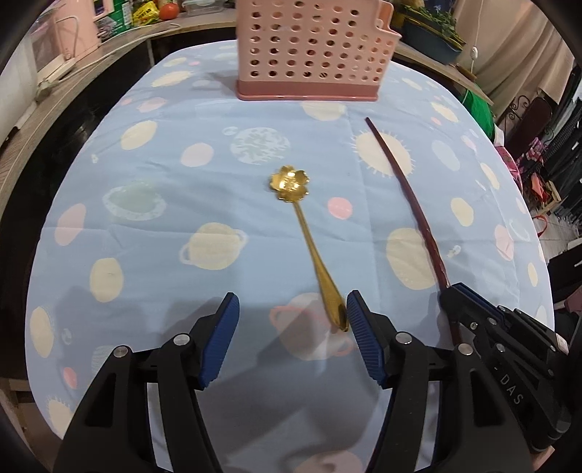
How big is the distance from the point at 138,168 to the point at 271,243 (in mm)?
143

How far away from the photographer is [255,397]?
0.340ft

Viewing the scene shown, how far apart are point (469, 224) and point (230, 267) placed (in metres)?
0.224

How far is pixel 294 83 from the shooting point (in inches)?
8.19

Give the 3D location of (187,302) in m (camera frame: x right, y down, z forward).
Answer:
(-0.064, 0.041, 0.123)

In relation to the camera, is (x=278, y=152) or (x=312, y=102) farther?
(x=312, y=102)

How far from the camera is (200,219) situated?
0.147m

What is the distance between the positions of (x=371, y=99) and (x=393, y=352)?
29.0 cm

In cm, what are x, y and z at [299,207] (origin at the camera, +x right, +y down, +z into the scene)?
(0.6, -2.0, 16.0)

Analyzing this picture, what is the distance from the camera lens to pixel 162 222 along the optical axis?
14.3 cm

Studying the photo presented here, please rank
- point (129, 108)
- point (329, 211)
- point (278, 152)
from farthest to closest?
1. point (129, 108)
2. point (278, 152)
3. point (329, 211)

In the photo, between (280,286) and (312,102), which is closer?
(280,286)

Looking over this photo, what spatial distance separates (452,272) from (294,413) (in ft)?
0.524

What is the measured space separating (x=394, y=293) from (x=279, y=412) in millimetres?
108

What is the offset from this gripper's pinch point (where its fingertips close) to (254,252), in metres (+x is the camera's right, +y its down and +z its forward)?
(-0.023, -0.024, 0.012)

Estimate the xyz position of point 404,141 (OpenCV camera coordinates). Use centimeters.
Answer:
(12.6, -10.5, 21.1)

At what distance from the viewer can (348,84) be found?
22.0cm

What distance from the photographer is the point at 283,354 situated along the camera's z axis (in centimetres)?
11.7

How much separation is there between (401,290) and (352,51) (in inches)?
9.53

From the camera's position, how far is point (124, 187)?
0.497 ft

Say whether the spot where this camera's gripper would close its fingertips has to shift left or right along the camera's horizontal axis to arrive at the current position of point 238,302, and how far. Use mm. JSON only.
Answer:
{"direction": "left", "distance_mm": 29}

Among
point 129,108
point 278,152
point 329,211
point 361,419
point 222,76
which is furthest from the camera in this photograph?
point 222,76

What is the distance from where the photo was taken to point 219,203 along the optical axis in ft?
0.507

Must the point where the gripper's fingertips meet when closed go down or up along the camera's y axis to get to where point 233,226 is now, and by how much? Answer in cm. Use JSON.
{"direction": "up", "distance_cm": 4.1}

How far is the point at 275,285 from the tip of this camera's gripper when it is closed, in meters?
0.011

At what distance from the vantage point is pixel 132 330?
0.108m

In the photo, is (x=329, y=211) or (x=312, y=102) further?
(x=312, y=102)
